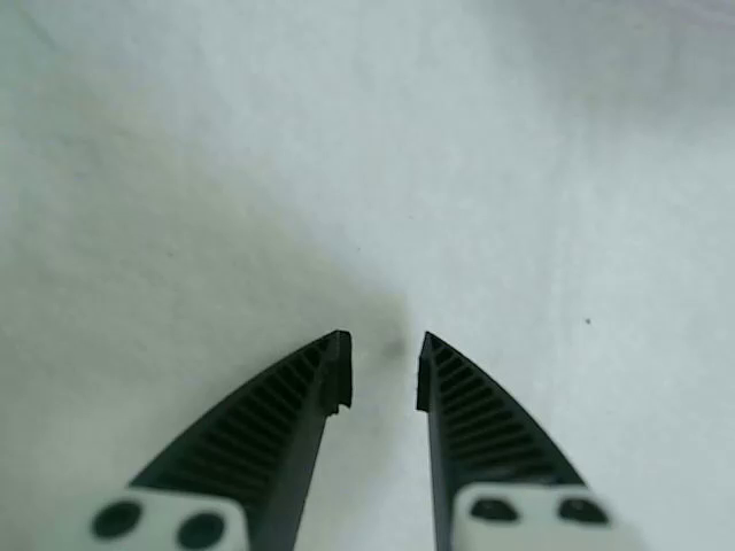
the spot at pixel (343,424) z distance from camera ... 13.6 centimetres
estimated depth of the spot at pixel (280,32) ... 12.5 centimetres
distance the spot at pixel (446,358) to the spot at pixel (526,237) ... 3.9 centimetres
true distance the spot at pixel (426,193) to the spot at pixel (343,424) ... 6.4 centimetres
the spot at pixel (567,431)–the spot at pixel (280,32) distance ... 12.6 centimetres
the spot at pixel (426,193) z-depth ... 13.1 centimetres
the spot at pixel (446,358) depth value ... 12.1 centimetres
